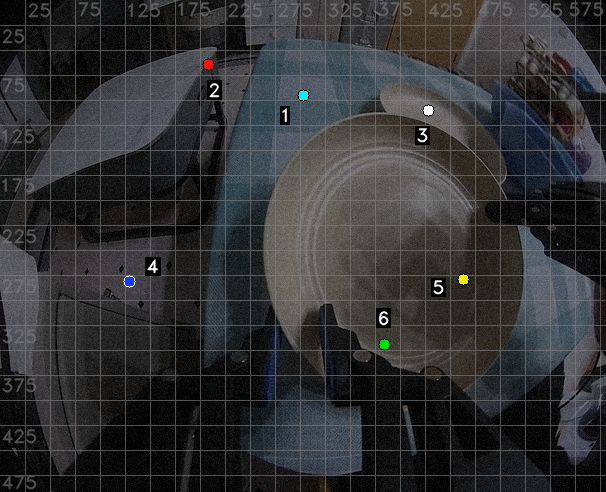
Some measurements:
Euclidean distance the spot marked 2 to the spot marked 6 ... 79.3 centimeters
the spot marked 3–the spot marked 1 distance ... 18.9 centimeters
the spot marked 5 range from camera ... 14.9 centimeters
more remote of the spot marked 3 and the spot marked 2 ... the spot marked 2
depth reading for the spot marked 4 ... 57.2 centimeters
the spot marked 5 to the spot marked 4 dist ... 78.0 centimeters
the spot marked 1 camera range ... 25.3 centimeters
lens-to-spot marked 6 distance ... 13.3 centimeters
